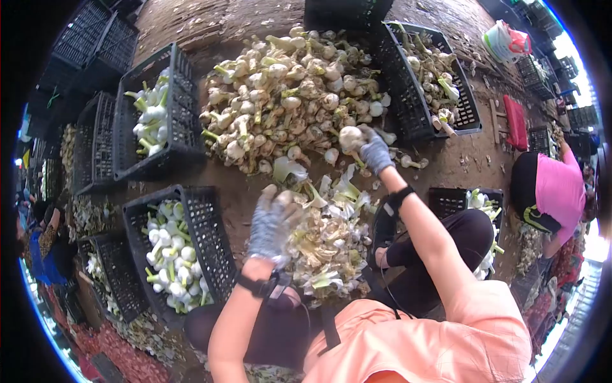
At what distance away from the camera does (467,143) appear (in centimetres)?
78.5

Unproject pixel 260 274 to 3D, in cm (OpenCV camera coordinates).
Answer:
(-8.6, 13.1, 29.8)

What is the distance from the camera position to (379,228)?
2.174ft

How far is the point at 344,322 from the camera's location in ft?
1.237

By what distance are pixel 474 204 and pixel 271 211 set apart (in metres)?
0.710

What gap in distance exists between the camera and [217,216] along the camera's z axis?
2.123 feet

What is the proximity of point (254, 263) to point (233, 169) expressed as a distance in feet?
1.632

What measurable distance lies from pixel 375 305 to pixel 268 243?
12.20 inches

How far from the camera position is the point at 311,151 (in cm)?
66.2

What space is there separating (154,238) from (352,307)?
0.634m

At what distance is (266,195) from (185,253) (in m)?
0.373

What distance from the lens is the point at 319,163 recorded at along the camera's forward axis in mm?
675

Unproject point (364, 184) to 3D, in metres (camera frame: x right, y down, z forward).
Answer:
(0.190, -0.038, 0.707)

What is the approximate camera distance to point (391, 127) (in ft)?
2.276

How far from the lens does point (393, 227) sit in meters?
0.675

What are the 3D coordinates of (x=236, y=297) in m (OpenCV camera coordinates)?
(-0.128, 0.171, 0.278)

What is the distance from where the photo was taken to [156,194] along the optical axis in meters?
0.447
